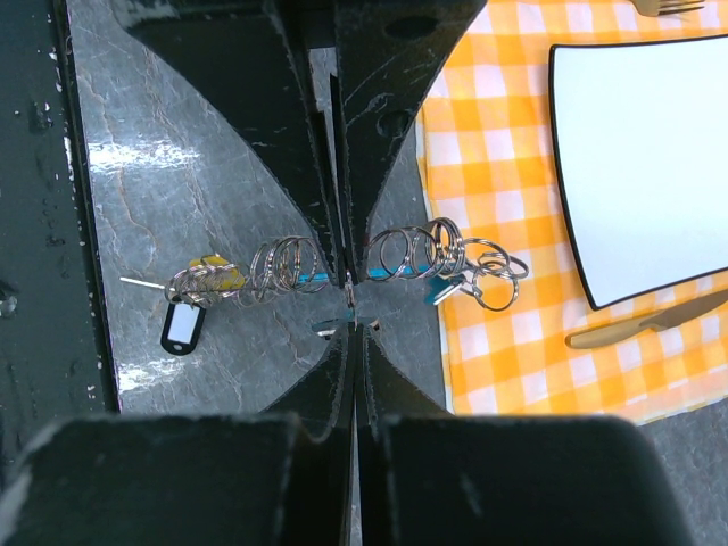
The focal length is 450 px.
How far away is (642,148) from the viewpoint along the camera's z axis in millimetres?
383

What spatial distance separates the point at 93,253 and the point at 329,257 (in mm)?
204

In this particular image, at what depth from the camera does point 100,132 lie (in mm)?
276

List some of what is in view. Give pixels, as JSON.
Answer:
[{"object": "small silvery key", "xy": [328, 331]}]

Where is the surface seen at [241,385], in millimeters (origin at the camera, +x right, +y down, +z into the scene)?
(-82, 75, 302)

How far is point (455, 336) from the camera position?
343 mm

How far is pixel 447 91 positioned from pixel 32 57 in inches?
10.77

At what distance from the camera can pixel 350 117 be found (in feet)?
0.302

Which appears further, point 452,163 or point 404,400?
point 452,163

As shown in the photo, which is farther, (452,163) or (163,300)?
(452,163)

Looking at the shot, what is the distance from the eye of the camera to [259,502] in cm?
3.1

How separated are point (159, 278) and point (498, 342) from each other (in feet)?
0.836

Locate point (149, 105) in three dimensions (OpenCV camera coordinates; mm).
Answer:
(-137, -109, 284)

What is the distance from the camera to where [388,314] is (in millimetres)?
333

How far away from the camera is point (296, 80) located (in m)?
0.077

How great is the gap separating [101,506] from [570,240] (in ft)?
1.261

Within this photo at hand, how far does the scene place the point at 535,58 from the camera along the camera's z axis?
0.363 metres

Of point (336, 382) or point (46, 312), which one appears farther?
point (46, 312)
